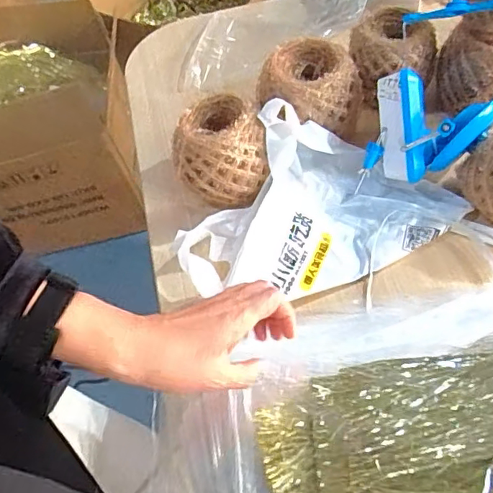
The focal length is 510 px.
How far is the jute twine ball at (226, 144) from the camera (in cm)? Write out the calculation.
Edges: (220, 93), (220, 208)
Physical span: about 16.3 cm
Apparent span = 208 - 93 = 115 px
Distance = focal length * physical span / apparent span = 510 * 16.3 / 115 = 72.3 cm
